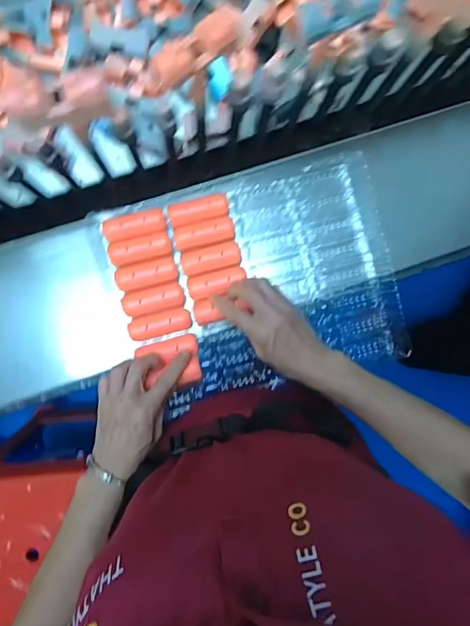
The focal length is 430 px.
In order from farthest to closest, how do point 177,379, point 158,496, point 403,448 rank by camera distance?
point 177,379 → point 403,448 → point 158,496

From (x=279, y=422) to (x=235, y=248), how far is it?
21.9 cm

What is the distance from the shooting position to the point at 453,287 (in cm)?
149.6

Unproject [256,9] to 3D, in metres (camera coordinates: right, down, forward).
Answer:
(0.028, -0.398, 0.553)

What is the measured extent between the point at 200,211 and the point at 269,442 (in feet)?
0.947

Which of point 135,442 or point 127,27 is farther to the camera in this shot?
point 127,27

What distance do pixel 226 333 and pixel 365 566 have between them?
33.7 centimetres

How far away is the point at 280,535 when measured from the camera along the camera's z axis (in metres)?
0.239

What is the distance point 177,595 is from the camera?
0.737 ft

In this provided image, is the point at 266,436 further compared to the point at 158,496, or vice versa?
the point at 266,436

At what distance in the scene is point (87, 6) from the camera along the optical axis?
548 millimetres

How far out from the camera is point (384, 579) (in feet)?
0.744

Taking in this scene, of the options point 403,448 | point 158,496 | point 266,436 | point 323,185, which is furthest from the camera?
point 323,185

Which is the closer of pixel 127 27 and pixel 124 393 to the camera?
pixel 124 393

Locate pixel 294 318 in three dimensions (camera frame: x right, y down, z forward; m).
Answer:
(0.069, 0.006, 0.497)

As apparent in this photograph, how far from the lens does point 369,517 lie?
0.271 metres

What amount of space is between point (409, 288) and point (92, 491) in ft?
4.577

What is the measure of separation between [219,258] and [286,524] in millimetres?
346

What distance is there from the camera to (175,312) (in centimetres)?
53.5

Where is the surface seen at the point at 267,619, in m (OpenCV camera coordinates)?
(0.015, 0.143, 0.207)

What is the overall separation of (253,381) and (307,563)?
32.1cm

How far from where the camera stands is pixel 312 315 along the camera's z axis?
554 mm

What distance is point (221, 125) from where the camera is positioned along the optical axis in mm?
484
